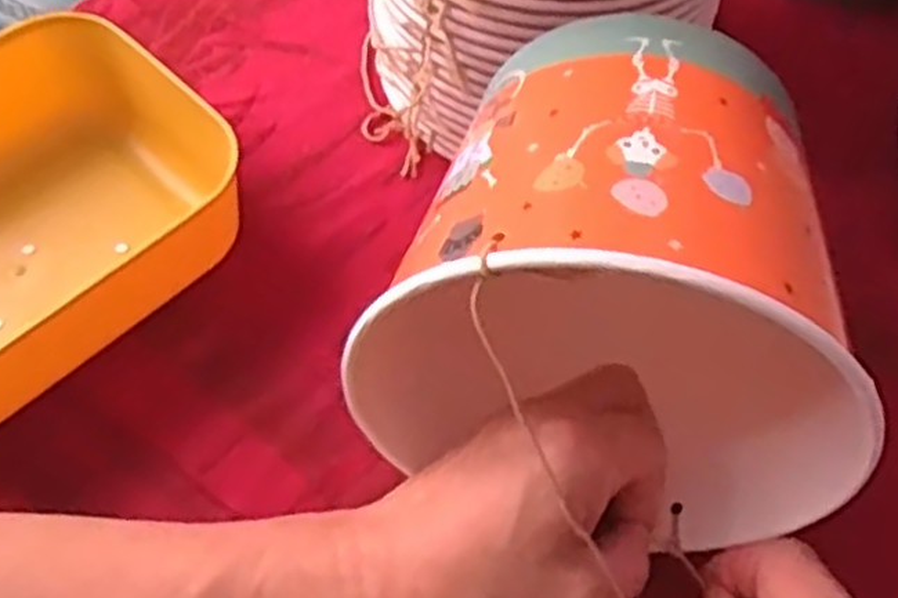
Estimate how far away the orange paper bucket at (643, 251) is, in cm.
32.4
